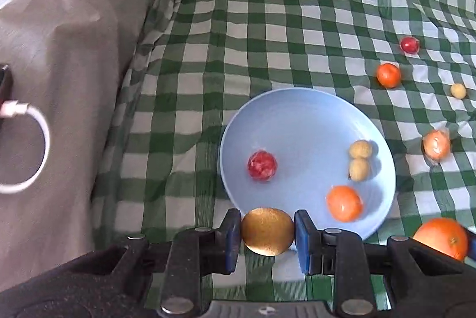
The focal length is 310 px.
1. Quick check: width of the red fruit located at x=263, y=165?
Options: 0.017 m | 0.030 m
0.030 m
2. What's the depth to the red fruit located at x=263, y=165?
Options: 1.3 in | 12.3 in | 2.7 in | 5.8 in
12.3 in
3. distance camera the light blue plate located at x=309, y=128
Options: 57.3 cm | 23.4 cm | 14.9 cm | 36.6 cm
36.6 cm
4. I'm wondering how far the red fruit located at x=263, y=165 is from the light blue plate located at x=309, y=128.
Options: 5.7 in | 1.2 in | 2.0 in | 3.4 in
3.4 in
